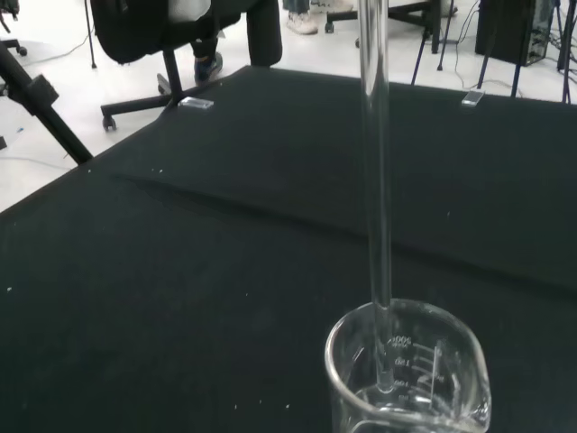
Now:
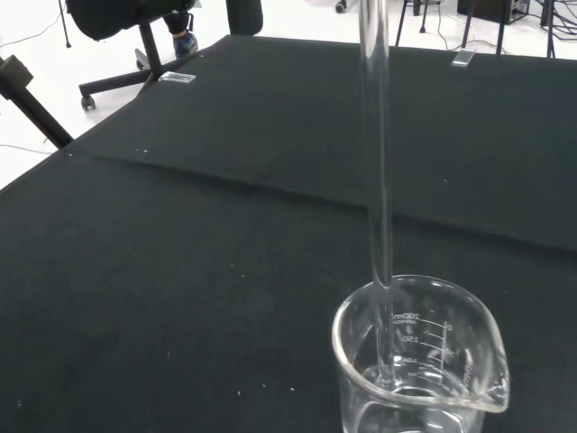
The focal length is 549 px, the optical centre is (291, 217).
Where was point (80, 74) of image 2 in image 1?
[103, 95]
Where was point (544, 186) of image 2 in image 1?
[545, 225]
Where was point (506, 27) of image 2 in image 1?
[522, 69]
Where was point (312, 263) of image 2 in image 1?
[314, 287]
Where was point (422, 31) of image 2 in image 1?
[439, 69]
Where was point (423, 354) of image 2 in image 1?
[414, 378]
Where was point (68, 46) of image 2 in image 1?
[94, 67]
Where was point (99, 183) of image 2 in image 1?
[115, 200]
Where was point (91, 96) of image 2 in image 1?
[112, 117]
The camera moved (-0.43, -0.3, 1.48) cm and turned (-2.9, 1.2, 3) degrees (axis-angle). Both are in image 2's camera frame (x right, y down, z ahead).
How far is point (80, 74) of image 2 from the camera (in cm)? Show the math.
Match in image 1: (103, 95)
Lens distortion: small
Corrected for the turn = (103, 95) rotated by (2.9, -1.2, -3) degrees = (81, 75)
Parallax in x = 81 - 80 = 1 px, too small to triangulate
Depth by eye ≈ 246.6 cm
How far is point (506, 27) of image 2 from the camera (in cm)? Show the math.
Match in image 1: (522, 69)
Lens distortion: small
Corrected for the turn = (522, 69) rotated by (2.9, -1.2, -3) degrees = (503, 28)
Parallax in x = 503 - 506 = -3 px, too small to triangulate
Depth by eye ≈ 238.0 cm
